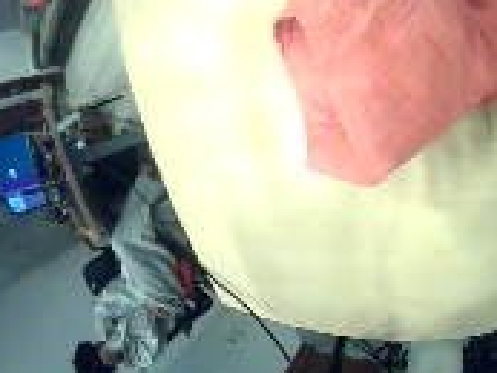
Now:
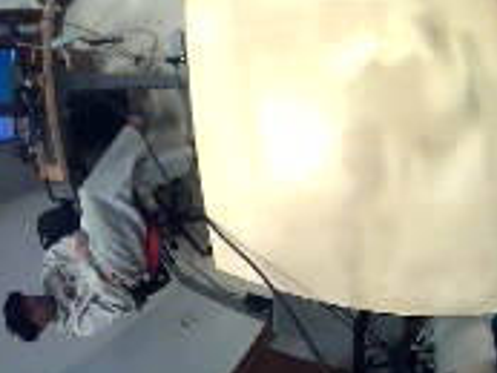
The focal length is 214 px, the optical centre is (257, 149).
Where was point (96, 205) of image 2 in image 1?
[127, 249]
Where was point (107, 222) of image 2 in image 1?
[140, 262]
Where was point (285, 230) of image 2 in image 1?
[253, 281]
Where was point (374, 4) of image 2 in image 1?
[260, 115]
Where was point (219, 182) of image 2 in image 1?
[202, 247]
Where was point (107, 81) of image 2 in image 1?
[115, 145]
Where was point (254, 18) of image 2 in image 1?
[184, 133]
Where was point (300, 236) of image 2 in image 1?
[263, 285]
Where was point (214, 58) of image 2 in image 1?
[170, 162]
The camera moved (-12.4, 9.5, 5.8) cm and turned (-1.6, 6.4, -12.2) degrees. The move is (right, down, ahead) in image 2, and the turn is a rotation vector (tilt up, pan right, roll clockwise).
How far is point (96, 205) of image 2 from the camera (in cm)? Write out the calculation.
In image 1: (127, 249)
Lens distortion: too large to triangulate
Depth by eye: about 71.5 cm
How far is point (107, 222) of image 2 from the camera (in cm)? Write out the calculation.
In image 1: (140, 262)
Lens distortion: too large to triangulate
Depth by eye: about 74.2 cm
